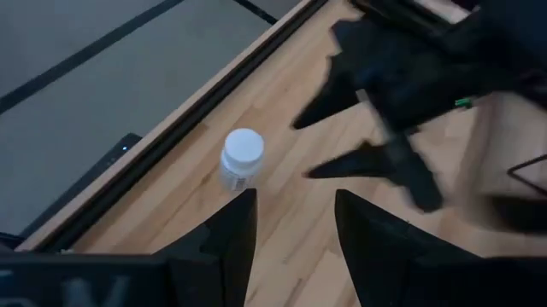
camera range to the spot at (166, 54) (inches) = 58
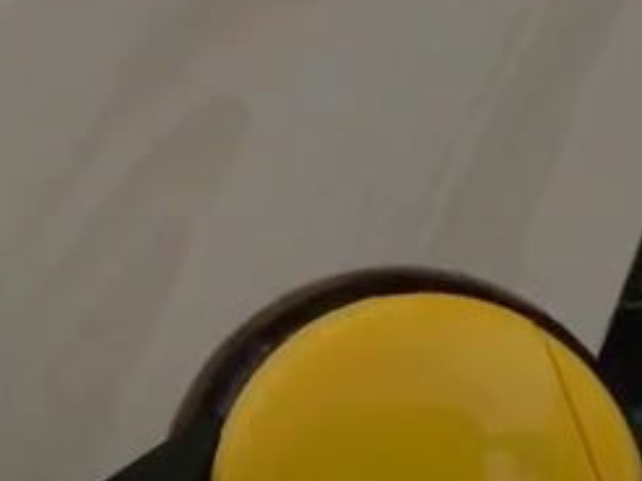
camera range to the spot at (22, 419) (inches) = 9
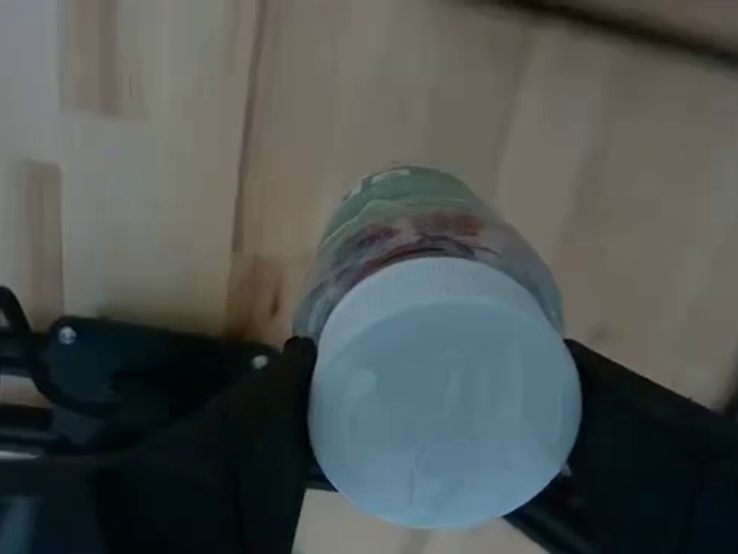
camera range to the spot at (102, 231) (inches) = 11
